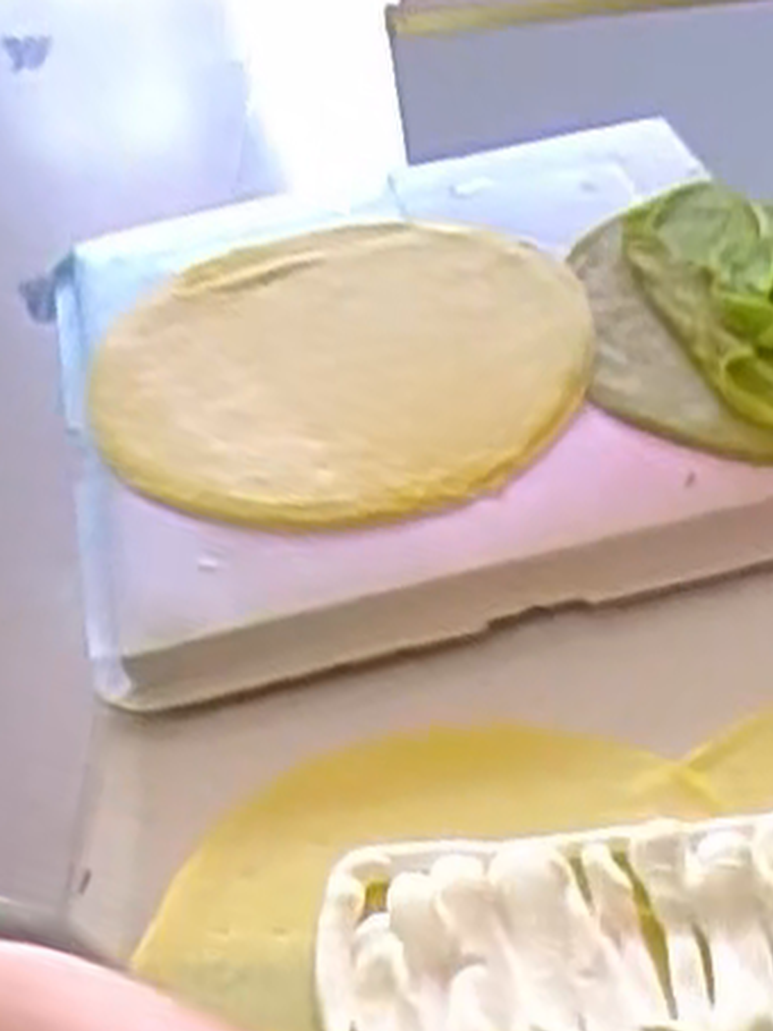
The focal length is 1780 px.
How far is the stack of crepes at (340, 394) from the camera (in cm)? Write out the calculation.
Edge pixels: (89, 425), (593, 333)
Real span ≈ 21.0 cm
Span in pixels = sqrt((593 - 89)^2 + (425 - 333)^2) = 512 px
Depth = focal length * real span / span in pixels = 1780 * 21.0 / 512 = 73.0 cm
